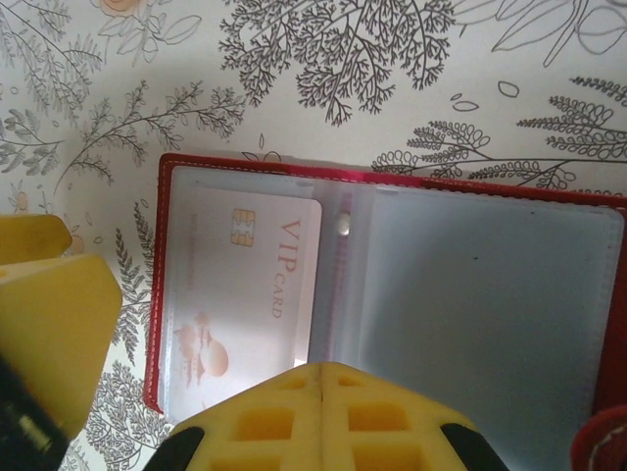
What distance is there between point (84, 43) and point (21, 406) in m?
0.17

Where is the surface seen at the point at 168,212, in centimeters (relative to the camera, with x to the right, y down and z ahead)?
(-5.9, -0.9, 15.2)

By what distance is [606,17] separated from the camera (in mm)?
83

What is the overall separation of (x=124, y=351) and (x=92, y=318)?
103 mm

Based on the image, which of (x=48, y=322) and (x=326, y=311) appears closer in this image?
(x=48, y=322)

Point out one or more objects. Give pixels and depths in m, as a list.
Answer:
- white VIP card [245,285]: 0.133 m
- red card holder [490,294]: 0.095 m

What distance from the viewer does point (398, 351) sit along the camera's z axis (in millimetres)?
107

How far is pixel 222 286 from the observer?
13.8cm

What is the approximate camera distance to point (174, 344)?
6.01 inches

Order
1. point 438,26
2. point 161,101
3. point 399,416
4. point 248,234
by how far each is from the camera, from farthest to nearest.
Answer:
1. point 161,101
2. point 248,234
3. point 438,26
4. point 399,416

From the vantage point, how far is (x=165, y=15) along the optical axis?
150 millimetres

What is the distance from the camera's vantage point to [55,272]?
81mm

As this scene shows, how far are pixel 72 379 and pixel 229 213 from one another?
0.239 feet

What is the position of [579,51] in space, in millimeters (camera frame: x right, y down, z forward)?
(59, -41, 85)

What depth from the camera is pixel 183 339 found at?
0.490 ft

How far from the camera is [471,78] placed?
0.10 m

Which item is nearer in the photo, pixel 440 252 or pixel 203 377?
pixel 440 252

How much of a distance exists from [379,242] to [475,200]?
0.092 ft
